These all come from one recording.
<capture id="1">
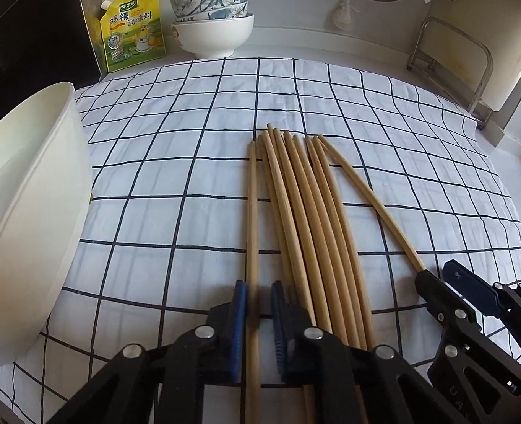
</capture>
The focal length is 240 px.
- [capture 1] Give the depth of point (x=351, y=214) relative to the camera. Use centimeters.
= 15.5
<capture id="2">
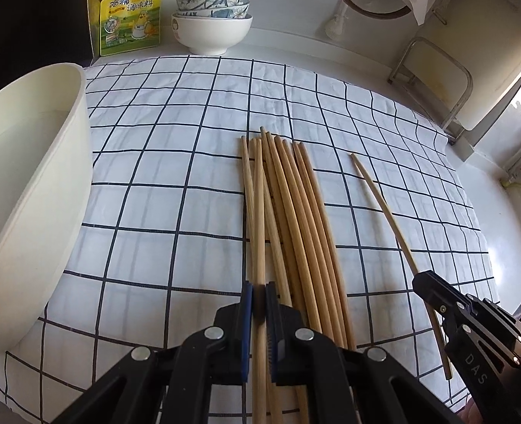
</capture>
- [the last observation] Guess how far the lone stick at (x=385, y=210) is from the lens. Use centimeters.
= 19.9
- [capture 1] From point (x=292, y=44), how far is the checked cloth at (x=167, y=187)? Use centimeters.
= 40.7
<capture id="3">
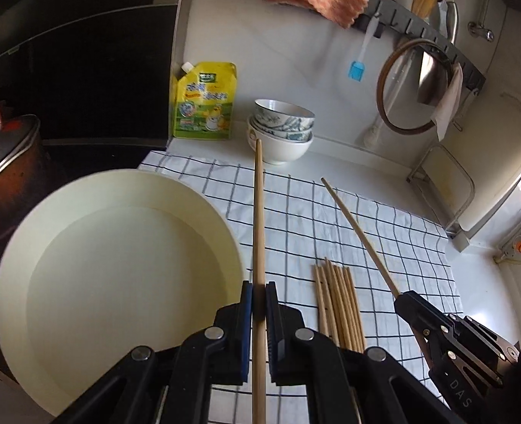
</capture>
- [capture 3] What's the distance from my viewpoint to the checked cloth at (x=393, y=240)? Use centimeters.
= 40.2
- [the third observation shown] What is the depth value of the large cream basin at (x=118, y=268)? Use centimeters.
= 22.9
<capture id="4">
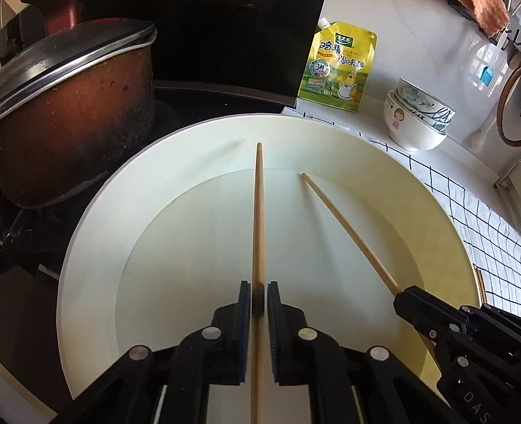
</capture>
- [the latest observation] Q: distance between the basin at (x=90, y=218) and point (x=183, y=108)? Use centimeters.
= 27.1
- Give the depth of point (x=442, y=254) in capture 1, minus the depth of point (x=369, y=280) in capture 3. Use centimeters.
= -18.7
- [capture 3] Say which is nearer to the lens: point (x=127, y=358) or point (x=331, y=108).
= point (x=127, y=358)
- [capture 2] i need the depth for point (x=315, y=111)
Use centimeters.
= 27.0
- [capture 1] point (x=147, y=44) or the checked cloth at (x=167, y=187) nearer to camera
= checked cloth at (x=167, y=187)
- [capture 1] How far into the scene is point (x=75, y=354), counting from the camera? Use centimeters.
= 9.1
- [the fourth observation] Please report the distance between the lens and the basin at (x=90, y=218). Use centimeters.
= 10.9
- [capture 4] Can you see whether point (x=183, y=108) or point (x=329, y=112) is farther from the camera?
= point (x=329, y=112)
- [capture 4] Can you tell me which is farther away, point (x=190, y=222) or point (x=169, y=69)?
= point (x=169, y=69)
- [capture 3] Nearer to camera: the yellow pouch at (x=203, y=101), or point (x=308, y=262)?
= point (x=308, y=262)
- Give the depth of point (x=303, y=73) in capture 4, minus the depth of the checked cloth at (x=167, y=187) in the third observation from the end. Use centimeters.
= 16.1
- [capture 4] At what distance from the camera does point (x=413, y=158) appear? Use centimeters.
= 32.2
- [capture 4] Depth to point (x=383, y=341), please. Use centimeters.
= 14.4
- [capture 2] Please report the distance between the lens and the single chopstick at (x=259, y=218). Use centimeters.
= 16.1
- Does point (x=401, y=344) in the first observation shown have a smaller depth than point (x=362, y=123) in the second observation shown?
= yes
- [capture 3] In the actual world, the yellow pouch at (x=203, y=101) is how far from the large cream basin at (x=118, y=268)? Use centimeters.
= 37.0
